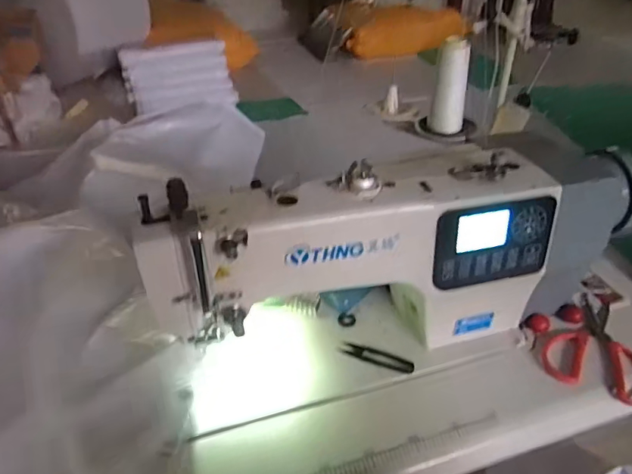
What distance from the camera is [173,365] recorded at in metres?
0.568

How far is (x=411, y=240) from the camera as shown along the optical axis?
56.1 cm

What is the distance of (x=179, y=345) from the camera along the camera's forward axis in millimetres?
570

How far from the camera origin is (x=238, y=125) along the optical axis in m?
1.555

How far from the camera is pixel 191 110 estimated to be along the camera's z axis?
4.819ft

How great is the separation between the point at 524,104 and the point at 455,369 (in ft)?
1.657

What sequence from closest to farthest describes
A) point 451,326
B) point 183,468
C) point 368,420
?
1. point 183,468
2. point 368,420
3. point 451,326

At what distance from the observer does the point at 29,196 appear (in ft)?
6.973

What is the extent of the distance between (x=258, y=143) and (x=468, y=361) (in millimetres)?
1178

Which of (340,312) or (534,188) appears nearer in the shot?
(534,188)

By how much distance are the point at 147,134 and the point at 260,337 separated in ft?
3.082

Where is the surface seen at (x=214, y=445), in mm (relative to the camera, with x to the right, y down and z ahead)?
(-109, 224, 548)

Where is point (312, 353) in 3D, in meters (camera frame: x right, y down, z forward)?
(-0.003, 0.158, 0.680)

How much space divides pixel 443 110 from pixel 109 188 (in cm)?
80.7

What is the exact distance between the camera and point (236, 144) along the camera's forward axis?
1586 millimetres

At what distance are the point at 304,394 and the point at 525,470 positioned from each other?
496mm

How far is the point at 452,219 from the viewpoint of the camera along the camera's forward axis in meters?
0.538

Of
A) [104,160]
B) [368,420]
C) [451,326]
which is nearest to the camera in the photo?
[368,420]

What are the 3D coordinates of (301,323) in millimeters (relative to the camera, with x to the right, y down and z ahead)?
(-19, 119, 694)

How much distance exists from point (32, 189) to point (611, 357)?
2222 millimetres

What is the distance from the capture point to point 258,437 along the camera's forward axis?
0.566m

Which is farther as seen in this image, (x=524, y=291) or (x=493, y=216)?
(x=524, y=291)
